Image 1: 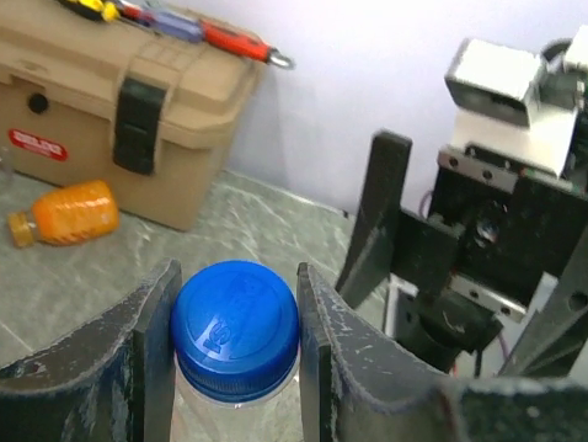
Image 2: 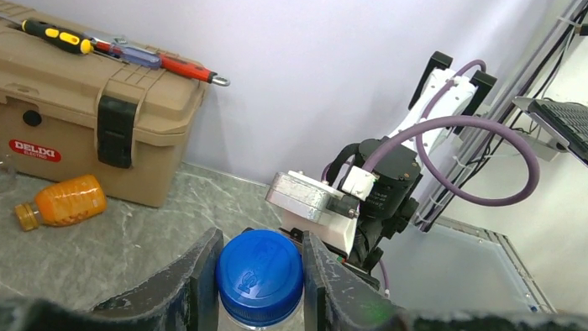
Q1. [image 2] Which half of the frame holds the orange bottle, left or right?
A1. left

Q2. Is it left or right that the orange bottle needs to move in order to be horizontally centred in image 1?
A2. right

